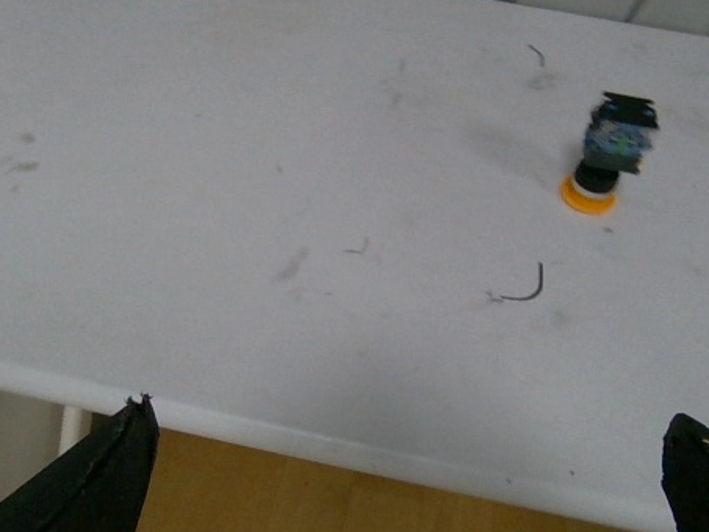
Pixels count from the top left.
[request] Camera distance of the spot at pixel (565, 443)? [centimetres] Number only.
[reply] 32.3
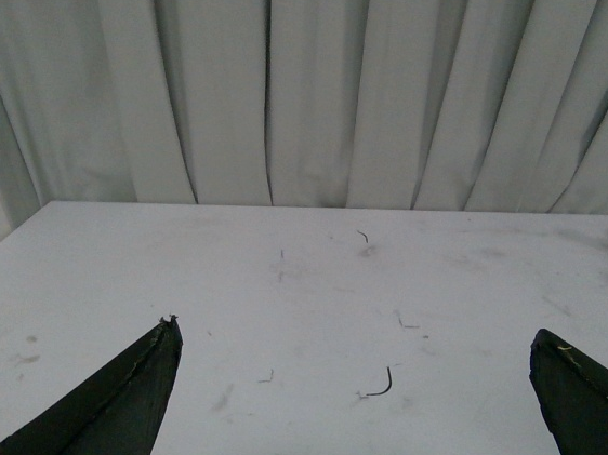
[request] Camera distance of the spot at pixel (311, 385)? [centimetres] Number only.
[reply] 39.9
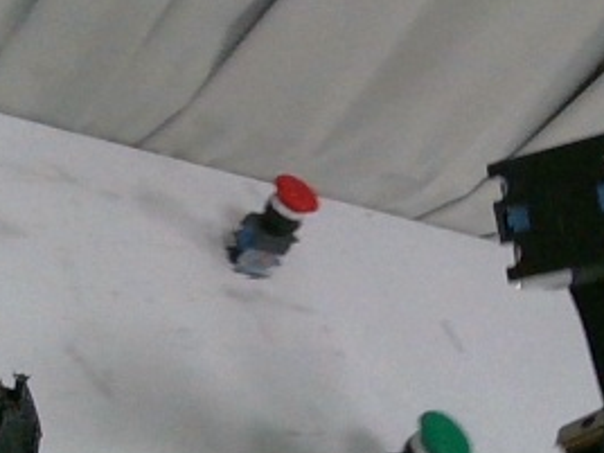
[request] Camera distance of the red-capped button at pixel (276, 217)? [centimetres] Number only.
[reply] 65.3
